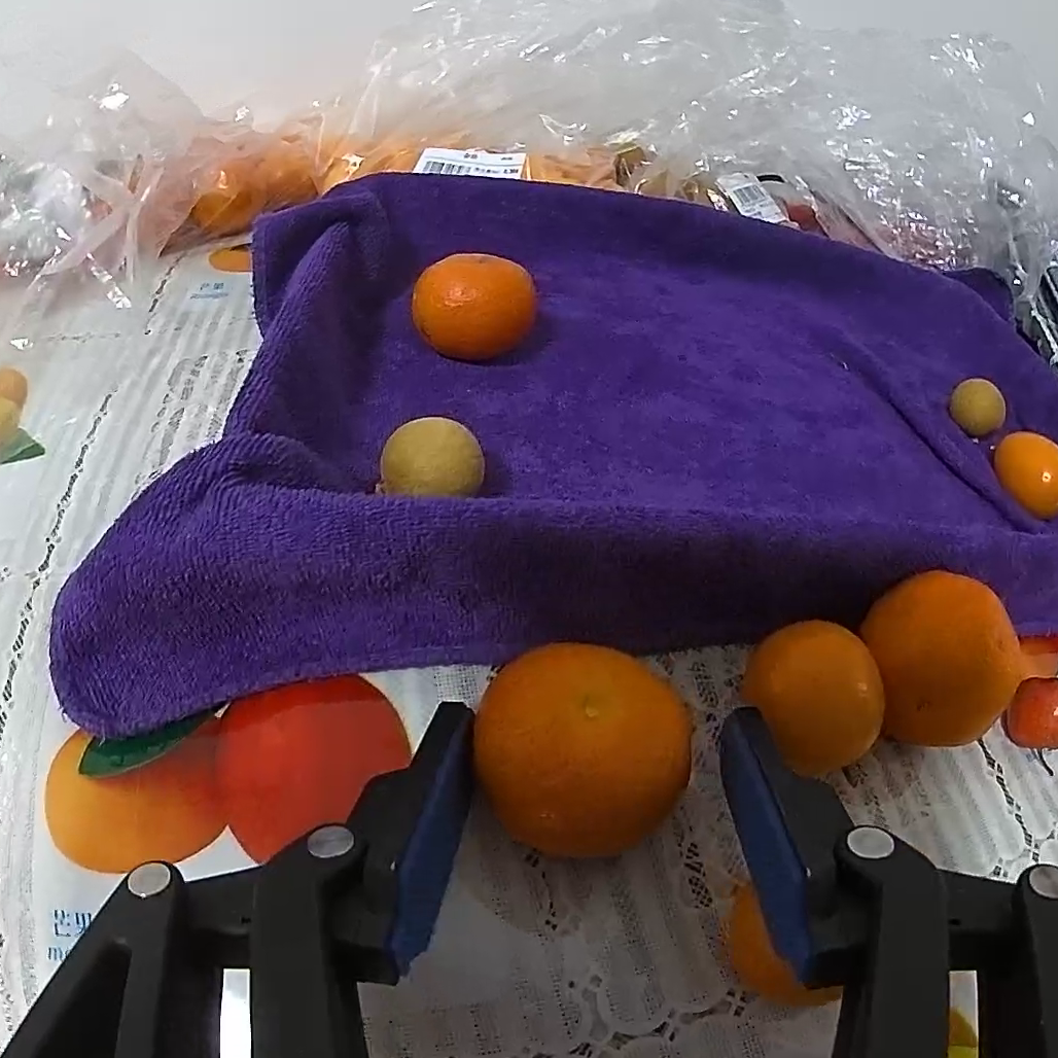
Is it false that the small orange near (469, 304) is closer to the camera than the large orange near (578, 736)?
yes
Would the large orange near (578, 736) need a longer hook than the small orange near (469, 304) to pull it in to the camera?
no
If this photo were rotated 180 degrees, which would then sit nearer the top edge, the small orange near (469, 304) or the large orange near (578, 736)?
the large orange
